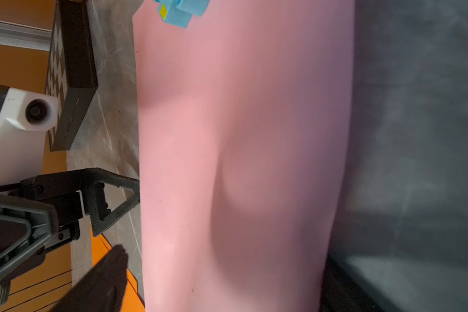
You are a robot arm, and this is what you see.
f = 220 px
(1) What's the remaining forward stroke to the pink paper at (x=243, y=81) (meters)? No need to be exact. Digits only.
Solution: 0.05
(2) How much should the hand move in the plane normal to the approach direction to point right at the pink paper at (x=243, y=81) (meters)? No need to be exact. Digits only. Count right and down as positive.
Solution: (0.01, -0.06)
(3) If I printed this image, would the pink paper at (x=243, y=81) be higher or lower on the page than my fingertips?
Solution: Higher.
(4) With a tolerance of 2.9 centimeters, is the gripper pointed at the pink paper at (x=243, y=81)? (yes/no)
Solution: No.
